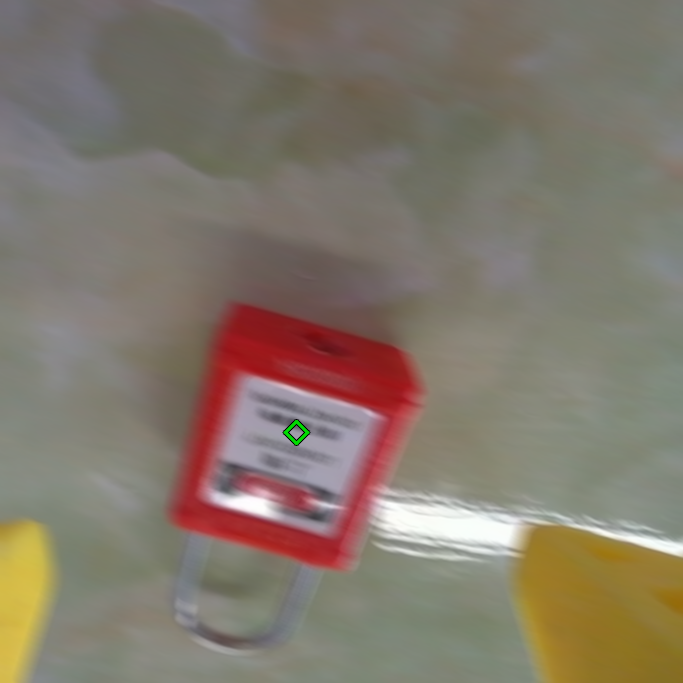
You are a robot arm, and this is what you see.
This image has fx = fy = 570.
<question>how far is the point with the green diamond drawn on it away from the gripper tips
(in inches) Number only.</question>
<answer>0.7</answer>
